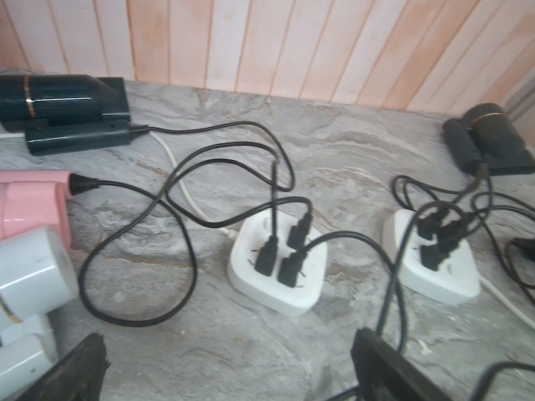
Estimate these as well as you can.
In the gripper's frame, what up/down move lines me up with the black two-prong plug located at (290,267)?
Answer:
3.0 inches down
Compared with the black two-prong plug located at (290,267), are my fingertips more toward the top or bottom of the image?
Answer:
bottom
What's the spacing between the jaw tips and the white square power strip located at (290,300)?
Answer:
6.2 inches
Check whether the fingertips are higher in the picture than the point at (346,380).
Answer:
yes
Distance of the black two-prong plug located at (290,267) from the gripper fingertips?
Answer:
6.2 inches
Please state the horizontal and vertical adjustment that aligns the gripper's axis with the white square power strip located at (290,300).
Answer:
2.2 inches to the right, 3.9 inches down
